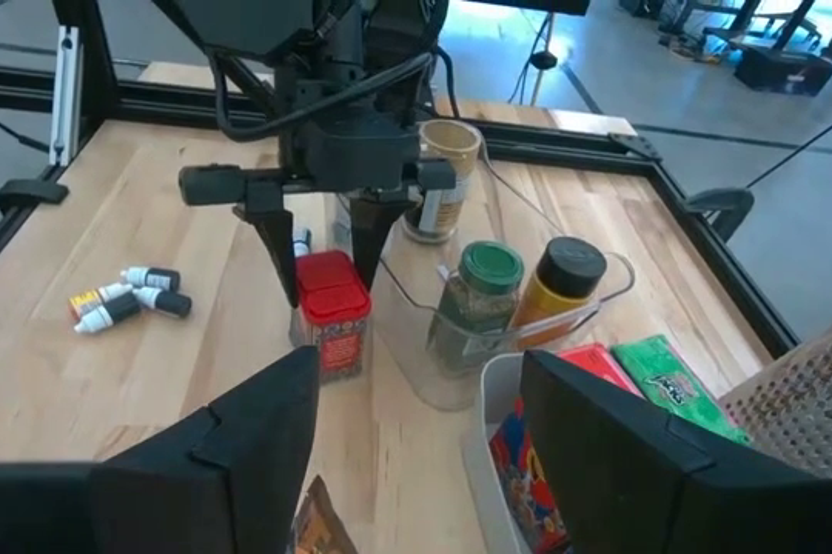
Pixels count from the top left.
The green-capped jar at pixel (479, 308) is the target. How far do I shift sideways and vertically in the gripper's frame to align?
In the gripper frame, pointing the fingers straight at the green-capped jar at pixel (479, 308) calls for a shift of 6 centimeters to the right and 9 centimeters down.
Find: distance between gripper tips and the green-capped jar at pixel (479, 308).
25 centimeters, roughly.
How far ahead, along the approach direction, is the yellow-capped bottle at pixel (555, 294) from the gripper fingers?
Still 24 centimeters.
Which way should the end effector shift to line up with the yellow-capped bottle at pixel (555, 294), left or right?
I'm going with right.
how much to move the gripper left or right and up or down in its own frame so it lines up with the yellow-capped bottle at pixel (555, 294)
It's 11 centimeters to the right and 8 centimeters down in the gripper's frame.
